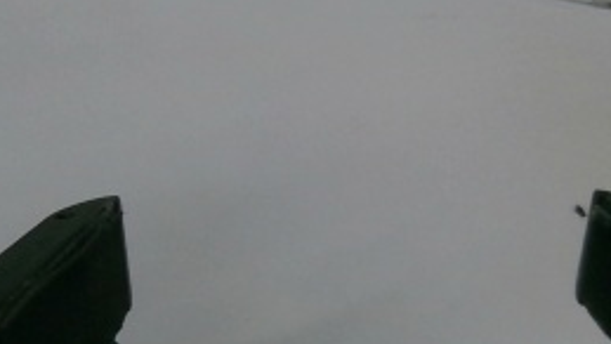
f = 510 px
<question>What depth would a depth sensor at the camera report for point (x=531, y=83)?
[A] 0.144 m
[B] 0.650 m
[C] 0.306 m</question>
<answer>C</answer>
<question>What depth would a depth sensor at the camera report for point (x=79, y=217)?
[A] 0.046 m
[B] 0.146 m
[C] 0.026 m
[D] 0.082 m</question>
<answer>D</answer>
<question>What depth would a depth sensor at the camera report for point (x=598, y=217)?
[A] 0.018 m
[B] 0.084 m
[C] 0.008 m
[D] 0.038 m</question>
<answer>B</answer>
